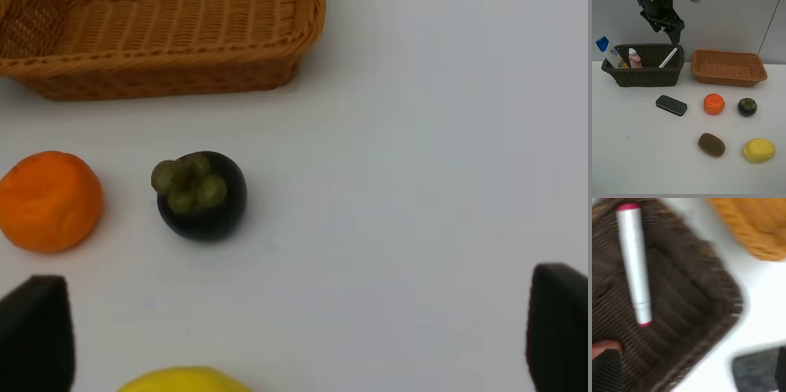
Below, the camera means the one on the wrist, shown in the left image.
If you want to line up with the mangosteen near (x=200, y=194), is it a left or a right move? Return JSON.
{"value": "left"}
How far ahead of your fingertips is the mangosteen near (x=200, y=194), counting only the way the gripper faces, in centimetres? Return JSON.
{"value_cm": 27.6}
